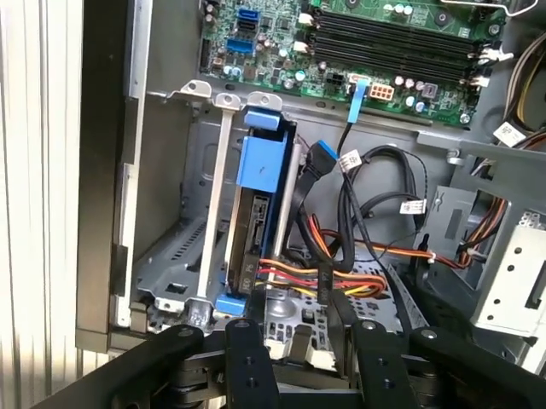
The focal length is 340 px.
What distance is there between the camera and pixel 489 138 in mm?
309

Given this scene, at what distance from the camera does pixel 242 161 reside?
0.567ft

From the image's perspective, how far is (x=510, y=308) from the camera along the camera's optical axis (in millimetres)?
183

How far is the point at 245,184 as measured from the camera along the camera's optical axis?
0.177 meters

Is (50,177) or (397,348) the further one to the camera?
(50,177)

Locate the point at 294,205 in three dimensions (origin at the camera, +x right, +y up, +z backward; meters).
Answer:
(0.015, 0.002, -0.242)

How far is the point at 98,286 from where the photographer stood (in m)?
0.183

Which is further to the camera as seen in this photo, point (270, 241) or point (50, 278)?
point (50, 278)

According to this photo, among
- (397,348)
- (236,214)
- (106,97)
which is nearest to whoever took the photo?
(397,348)

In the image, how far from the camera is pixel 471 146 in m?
0.283

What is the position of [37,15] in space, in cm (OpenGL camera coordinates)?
(-21.9, 17.9, -31.0)

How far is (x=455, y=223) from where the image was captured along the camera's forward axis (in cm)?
27.9

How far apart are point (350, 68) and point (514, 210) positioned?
0.168 m

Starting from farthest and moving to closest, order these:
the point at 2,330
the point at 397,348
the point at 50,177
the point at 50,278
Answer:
the point at 50,278
the point at 50,177
the point at 2,330
the point at 397,348

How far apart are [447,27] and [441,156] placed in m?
0.110

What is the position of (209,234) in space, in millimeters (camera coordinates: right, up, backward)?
(-36, -15, -190)

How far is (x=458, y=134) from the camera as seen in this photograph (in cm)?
30.9

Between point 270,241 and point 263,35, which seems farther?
point 263,35

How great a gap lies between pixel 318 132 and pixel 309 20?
0.096 metres

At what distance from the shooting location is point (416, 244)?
28.5 centimetres

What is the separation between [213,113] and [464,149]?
0.761 feet

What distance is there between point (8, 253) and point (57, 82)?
0.650 feet
